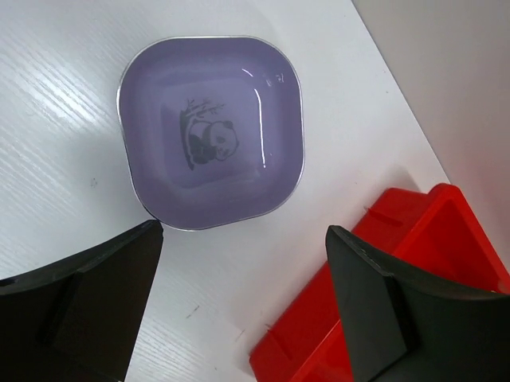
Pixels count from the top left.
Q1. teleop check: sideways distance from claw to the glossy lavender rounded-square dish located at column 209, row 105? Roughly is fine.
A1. 3 centimetres to the left

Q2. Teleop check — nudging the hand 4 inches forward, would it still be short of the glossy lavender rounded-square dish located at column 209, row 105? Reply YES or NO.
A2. YES

